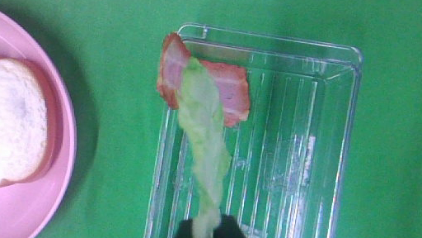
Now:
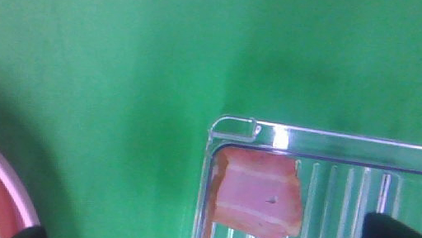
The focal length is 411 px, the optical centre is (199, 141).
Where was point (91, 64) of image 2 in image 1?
[105, 5]
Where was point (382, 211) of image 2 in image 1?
[312, 109]
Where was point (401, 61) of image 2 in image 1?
[320, 0]
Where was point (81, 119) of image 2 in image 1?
[99, 41]
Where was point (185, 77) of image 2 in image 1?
[168, 13]
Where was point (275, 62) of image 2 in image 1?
[229, 2]
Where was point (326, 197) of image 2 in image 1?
[270, 98]
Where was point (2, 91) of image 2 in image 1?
[50, 23]
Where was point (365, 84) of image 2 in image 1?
[294, 17]
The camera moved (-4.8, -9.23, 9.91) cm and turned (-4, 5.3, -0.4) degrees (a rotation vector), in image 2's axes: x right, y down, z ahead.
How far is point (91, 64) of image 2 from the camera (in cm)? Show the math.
In image 1: (105, 5)
Lens distortion: small
Corrected for the turn = (105, 5) rotated by (4, -5.3, 0.4) degrees = (62, -33)
Disparity in y = -33 - 64 = -97 px
Pixels from centre = -33 - 141 = -174 px
Depth = (focal length × move down - pixels from centre × move ahead) / disparity = (411 × (-9.23) - (-174) × 9.91) / (-97) = (-3793.53 - (-1724.34)) / (-97) = -2069.19 / (-97) = 21.3 cm
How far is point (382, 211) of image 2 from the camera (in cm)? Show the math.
In image 1: (312, 109)
Lens distortion: small
Corrected for the turn = (312, 109) rotated by (4, -5.3, 0.4) degrees = (273, 82)
Disparity in y = 82 - 211 = -129 px
Pixels from centre = 82 - 141 = -59 px
Depth = (focal length × move down - pixels from centre × move ahead) / disparity = (411 × (-9.23) - (-59) × 9.91) / (-129) = (-3793.53 - (-584.69)) / (-129) = -3208.84 / (-129) = 24.9 cm
